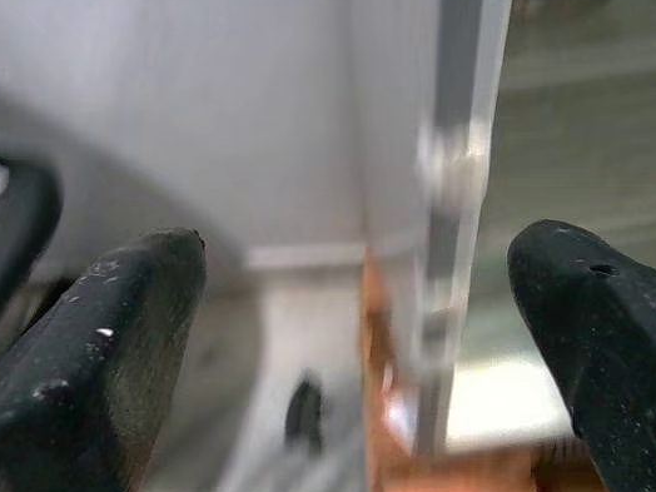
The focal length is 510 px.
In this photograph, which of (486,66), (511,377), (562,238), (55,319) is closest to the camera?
(55,319)

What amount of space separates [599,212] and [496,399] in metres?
0.257

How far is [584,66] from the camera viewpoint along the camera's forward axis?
13.17 inches

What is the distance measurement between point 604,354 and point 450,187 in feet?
0.684

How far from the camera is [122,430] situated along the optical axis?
6.8 cm

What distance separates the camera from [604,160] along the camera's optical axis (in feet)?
1.574

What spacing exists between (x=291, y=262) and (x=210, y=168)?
9.40 inches

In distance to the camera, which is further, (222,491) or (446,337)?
(222,491)

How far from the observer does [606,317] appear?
0.233ft

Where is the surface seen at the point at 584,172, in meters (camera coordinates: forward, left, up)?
(0.473, -0.241, 0.069)

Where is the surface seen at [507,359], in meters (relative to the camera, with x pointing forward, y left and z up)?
(0.606, -0.213, -0.135)

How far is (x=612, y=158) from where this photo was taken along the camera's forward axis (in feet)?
1.575

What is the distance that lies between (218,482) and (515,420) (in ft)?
1.575

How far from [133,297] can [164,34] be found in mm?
685

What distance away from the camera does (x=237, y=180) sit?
0.846m

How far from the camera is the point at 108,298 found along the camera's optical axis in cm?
6.9

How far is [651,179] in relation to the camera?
45.9cm

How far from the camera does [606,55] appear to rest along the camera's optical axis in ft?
1.096

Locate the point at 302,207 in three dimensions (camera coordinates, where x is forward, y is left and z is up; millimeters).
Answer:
(883, 45, 67)

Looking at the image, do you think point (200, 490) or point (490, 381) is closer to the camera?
point (490, 381)

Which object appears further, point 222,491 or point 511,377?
point 222,491

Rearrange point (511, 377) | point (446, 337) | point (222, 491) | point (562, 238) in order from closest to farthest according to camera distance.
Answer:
point (562, 238) → point (446, 337) → point (511, 377) → point (222, 491)
